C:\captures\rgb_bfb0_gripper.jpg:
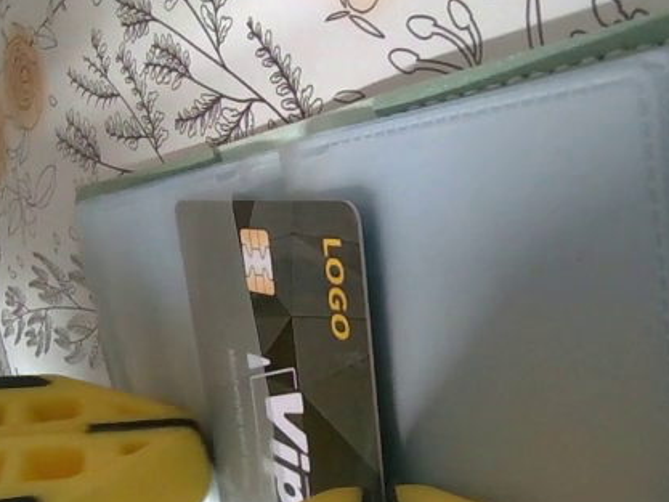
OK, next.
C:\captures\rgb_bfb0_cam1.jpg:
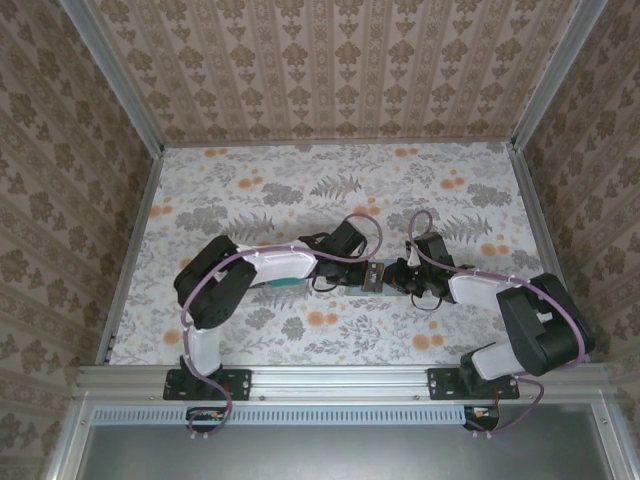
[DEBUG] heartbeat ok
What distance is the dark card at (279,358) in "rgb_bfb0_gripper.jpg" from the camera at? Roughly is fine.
Around 105 mm.
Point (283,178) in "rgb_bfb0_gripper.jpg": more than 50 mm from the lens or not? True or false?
True.
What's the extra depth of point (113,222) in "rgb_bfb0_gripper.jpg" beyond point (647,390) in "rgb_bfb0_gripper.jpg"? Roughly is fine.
Around 91 mm.
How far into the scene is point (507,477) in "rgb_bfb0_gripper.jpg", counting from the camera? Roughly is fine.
Around 78 mm.
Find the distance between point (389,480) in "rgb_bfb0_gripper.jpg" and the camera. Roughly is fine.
Around 94 mm.
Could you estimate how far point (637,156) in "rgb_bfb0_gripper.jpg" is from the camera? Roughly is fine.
Around 61 mm.
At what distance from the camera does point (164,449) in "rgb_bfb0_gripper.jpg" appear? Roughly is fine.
Around 123 mm.
